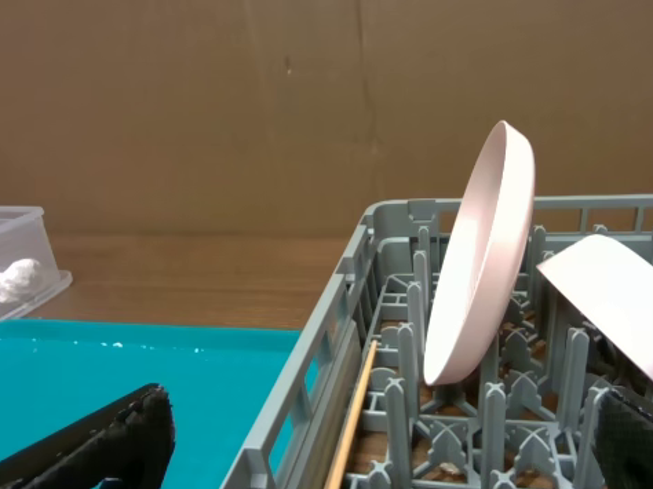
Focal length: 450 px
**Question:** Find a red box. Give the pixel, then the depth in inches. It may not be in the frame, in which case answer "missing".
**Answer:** missing

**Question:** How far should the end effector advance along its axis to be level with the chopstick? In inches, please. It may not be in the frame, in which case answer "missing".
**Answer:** 6 inches

